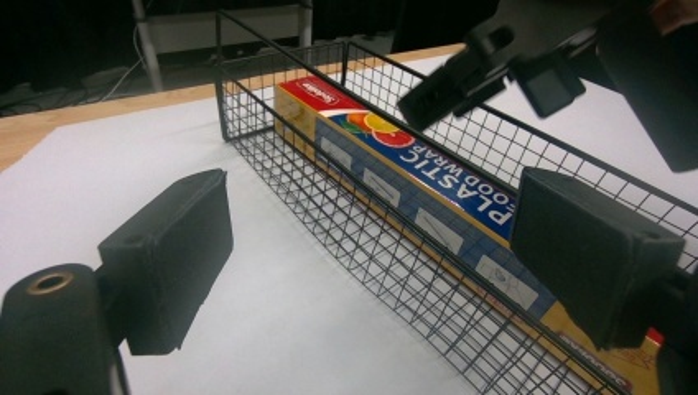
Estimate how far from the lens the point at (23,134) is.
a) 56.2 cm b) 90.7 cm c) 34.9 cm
c)
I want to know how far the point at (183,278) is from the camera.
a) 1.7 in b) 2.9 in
b)
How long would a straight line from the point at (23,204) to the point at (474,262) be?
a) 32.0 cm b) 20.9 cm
a)
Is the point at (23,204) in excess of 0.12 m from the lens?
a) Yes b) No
a)
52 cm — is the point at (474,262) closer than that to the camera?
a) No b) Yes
b)
